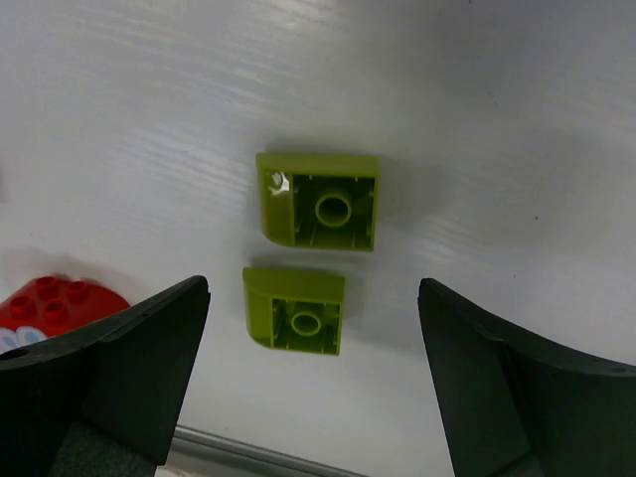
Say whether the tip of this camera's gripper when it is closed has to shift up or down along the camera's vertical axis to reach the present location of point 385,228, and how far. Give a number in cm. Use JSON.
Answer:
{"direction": "up", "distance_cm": 2.2}

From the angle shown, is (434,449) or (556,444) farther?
(434,449)

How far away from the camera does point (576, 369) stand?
0.063 metres

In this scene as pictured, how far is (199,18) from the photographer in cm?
13.4

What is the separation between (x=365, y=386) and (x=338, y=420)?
0.118ft

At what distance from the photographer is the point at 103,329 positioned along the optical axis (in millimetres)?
91

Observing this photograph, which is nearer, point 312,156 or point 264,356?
point 312,156

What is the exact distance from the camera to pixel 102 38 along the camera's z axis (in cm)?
14.0

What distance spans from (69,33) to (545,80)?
0.561ft

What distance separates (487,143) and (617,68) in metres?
0.046

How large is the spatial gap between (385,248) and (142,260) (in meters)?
0.117

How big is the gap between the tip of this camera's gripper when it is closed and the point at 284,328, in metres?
0.041

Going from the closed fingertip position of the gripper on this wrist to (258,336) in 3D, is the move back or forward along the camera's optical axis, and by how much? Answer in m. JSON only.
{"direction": "forward", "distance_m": 0.032}

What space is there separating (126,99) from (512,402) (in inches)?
6.34

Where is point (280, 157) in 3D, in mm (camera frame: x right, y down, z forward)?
(-18, -30, 149)

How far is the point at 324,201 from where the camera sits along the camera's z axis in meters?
0.146

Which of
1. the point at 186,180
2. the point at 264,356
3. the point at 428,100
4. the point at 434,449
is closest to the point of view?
the point at 428,100

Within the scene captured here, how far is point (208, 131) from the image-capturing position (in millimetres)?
154

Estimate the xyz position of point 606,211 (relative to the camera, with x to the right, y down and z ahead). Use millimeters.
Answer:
(112, -10, 154)

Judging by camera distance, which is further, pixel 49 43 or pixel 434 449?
pixel 434 449

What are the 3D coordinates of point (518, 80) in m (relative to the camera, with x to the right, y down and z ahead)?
(0.066, -0.054, 0.134)

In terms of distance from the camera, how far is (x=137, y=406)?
0.095 meters

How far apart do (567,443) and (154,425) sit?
3.82 inches

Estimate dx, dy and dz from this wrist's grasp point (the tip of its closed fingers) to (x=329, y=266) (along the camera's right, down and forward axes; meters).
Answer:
(0.007, -0.005, 0.030)

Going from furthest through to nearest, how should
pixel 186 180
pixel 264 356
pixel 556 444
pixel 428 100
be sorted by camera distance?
pixel 264 356 > pixel 186 180 > pixel 428 100 > pixel 556 444

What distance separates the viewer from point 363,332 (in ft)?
0.648

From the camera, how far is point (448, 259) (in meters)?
0.172
